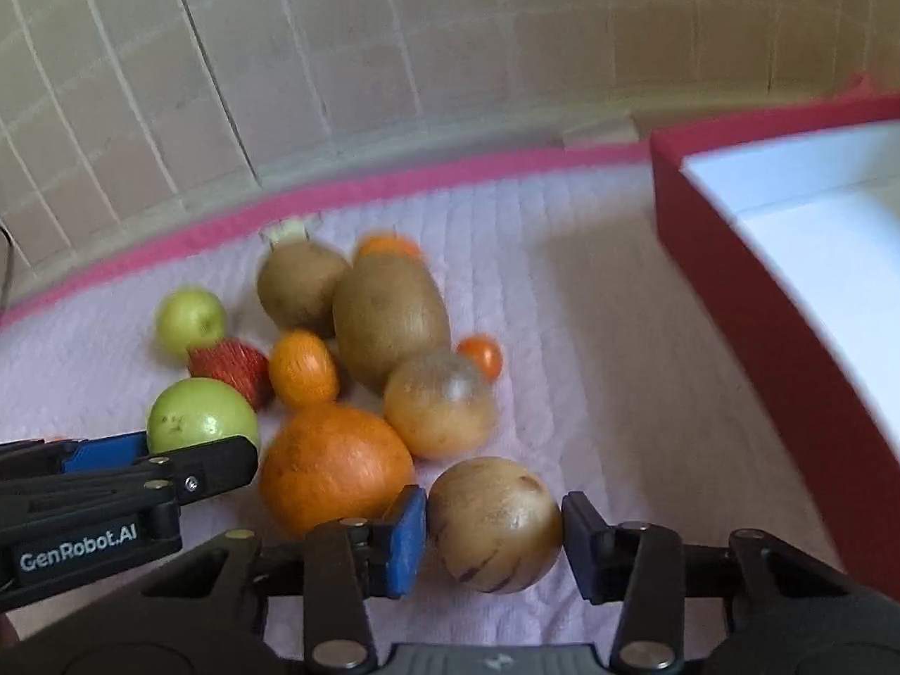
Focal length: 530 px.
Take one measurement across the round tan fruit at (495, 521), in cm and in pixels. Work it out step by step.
Real size: about 3.4 cm
Opposite edges: (495, 457), (495, 593)
Size in pixels = 593 - 457 = 136 px
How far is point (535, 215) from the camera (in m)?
0.33
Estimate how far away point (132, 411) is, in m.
0.28
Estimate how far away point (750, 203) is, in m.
0.26
